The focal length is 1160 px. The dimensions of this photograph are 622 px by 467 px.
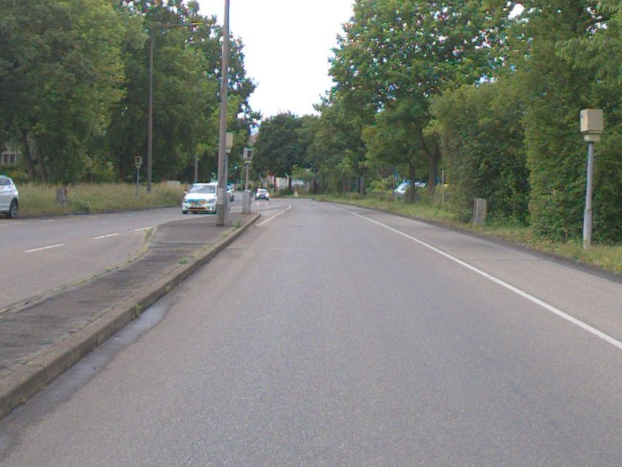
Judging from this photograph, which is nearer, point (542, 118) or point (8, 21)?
point (542, 118)

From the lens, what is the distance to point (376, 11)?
224ft

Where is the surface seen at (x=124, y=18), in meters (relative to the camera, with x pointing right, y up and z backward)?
(-11.04, 12.19, -68.73)

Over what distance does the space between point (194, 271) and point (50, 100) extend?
1758 inches

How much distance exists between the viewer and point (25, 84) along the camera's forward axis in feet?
162

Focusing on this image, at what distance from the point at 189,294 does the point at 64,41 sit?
3645 cm

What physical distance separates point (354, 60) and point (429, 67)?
440 centimetres

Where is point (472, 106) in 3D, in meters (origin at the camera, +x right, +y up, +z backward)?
(5.75, 4.30, -40.74)

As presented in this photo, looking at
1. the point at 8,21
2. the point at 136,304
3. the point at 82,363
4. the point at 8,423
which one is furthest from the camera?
the point at 8,21

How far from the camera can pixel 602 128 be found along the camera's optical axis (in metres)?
24.0

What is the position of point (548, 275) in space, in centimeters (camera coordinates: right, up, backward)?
(413, -69, -1995)

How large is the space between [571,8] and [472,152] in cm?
1066

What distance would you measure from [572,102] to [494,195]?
12359mm

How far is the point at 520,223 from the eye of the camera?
115ft

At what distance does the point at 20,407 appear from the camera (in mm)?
7877

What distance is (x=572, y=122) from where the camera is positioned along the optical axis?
2794cm

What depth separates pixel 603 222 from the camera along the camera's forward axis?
2714cm

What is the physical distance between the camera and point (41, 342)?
33.6 ft

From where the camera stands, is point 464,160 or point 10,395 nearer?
point 10,395

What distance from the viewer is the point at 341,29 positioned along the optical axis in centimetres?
6813

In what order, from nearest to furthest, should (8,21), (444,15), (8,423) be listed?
(8,423) → (8,21) → (444,15)

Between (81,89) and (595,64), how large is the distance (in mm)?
41074

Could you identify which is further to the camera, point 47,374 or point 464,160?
point 464,160
